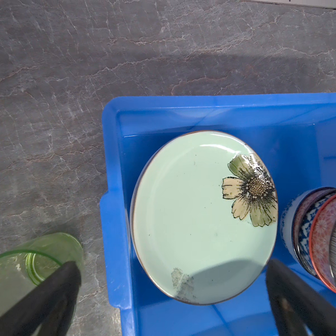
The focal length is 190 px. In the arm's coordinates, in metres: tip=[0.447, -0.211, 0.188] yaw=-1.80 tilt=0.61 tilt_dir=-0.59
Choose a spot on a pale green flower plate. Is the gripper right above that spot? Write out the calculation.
Pale green flower plate: pixel (199, 221)
Where the gripper would land: (140, 225)
Error right in the image ≈ 0.077 m
Error up in the image ≈ -0.001 m
Image right, in the arm's axes = (cos(yaw), sin(yaw)) = (cos(-1.80), sin(-1.80)) = (-0.227, -0.974)
Image up, in the arm's axes = (-sin(yaw), cos(yaw)) = (0.974, -0.227)
Move = error right × image right + error up × image up = 0.077 × (-0.227, -0.974) + (-0.001) × (0.974, -0.227) = (-0.018, -0.075) m
Target = tip + move = (0.447, -0.211) + (-0.018, -0.075) = (0.429, -0.286) m
Length of the move = √((-0.018)² + (-0.075)²) = 0.077 m
Lined up (within 0.02 m)? 0.077 ≥ 0.02, so no
